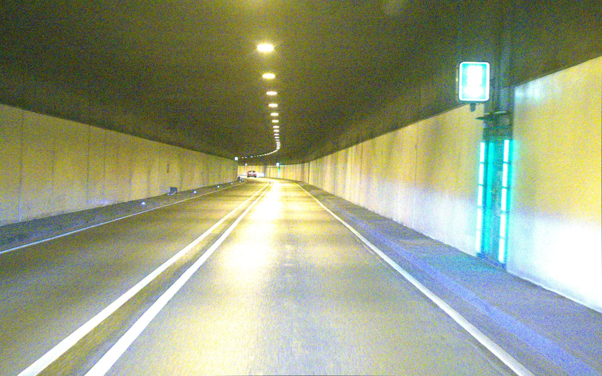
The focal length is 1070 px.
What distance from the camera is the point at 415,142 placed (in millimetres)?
28561

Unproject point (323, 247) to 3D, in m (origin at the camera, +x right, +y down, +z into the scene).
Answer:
(0.51, 1.32, 22.45)

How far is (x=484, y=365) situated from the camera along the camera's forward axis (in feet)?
28.8

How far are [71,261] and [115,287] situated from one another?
3.83 m

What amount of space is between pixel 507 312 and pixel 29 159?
1694cm

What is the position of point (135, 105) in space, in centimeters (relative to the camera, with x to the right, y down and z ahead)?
(-644, -307, 4222)

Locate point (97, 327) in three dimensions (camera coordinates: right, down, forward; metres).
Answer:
(-1.94, 1.37, 10.36)

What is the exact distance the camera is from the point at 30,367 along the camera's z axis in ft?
27.0

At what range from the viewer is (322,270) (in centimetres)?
1714

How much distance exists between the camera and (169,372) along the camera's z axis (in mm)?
8149

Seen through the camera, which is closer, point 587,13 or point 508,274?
point 587,13

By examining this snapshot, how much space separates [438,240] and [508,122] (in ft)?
23.2

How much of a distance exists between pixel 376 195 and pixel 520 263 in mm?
25884

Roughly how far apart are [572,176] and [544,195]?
1.26 m

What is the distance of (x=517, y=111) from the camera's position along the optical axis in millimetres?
15576

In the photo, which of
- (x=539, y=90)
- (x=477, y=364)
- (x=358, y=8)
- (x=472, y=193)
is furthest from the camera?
(x=358, y=8)

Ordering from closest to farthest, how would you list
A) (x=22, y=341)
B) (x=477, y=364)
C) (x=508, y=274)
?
1. (x=477, y=364)
2. (x=22, y=341)
3. (x=508, y=274)

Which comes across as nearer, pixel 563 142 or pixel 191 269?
pixel 563 142

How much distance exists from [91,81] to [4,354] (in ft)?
82.7

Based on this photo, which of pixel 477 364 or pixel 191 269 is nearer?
pixel 477 364

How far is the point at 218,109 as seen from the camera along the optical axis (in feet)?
194

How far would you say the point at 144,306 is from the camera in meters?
12.3

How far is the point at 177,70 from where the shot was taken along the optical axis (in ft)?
120
